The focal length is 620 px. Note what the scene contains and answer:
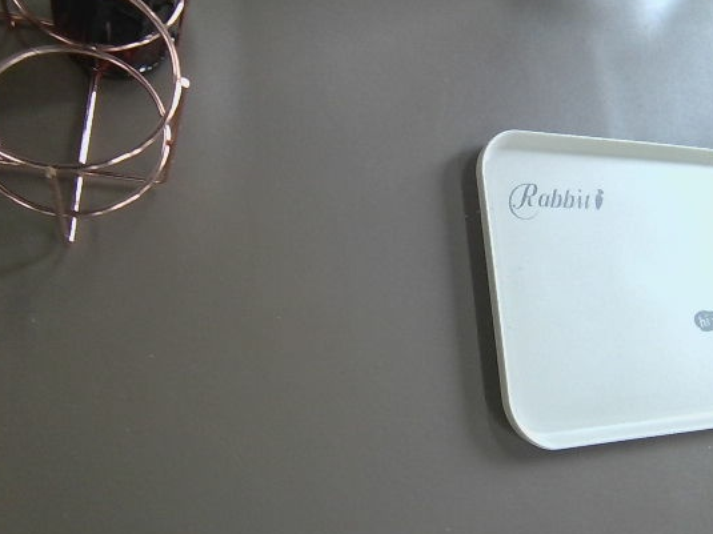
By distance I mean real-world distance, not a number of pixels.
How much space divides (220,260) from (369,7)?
8.45 inches

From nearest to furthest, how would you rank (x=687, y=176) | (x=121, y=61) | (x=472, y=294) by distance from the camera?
(x=121, y=61)
(x=472, y=294)
(x=687, y=176)

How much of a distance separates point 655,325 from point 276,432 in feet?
0.977

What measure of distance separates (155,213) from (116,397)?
0.103 m

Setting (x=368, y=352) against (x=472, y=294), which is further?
(x=472, y=294)

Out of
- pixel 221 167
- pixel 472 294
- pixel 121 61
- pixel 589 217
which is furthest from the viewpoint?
pixel 589 217

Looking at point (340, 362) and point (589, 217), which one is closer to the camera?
point (340, 362)

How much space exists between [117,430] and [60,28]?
0.216 m

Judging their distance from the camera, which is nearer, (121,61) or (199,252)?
(121,61)

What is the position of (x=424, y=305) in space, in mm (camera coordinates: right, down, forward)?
(44, 25, 401)

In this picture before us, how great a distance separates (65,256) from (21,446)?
0.098 m

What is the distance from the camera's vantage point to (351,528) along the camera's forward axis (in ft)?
1.158

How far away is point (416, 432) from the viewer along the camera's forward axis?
0.380 m

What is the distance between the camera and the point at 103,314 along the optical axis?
32.9cm

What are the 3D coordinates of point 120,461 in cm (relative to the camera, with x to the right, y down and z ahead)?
(-12.1, 10.0, 31.7)

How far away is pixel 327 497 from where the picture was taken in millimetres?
352

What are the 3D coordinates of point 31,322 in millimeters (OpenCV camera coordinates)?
(-167, 29, 316)

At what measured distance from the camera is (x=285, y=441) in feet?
1.148

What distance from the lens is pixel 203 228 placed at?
0.359 m

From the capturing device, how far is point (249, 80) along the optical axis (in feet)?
1.282

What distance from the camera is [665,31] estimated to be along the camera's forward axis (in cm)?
54.7

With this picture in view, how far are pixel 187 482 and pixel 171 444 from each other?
0.86 inches

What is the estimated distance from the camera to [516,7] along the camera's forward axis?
1.600 ft
